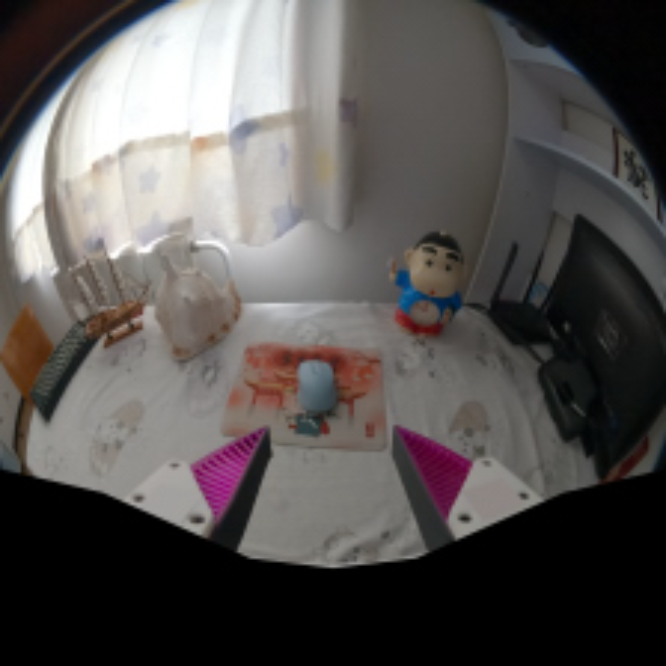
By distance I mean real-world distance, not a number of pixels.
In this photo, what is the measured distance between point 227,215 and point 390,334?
49.6 centimetres

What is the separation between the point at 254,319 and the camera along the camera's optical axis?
556 millimetres

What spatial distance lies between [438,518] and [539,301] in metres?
0.882

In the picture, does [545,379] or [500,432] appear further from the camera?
[545,379]

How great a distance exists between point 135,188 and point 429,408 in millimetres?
888

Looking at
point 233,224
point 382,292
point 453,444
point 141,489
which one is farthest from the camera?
point 382,292

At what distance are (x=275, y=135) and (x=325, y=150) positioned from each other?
132 millimetres

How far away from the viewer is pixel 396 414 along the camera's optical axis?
409mm

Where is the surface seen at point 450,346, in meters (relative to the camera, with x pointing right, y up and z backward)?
(0.257, -0.032, -0.530)

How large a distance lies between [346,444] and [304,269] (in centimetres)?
56.6

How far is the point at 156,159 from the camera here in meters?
0.459

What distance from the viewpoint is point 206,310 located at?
457 mm

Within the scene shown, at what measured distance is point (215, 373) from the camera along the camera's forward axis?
44.3cm

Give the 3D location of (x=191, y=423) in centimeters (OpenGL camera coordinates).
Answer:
(-23.3, -15.1, -36.4)

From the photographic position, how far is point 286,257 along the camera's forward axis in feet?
2.477

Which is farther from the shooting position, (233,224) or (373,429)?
(233,224)

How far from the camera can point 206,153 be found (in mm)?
448

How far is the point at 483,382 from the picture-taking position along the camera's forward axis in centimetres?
46.2

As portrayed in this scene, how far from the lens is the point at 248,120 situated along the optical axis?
1.265 feet

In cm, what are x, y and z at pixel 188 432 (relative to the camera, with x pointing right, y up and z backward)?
(-23.4, -16.3, -35.0)

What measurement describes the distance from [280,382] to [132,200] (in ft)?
2.145

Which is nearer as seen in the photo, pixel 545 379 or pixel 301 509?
pixel 301 509

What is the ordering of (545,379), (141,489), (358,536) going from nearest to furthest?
(141,489) < (358,536) < (545,379)
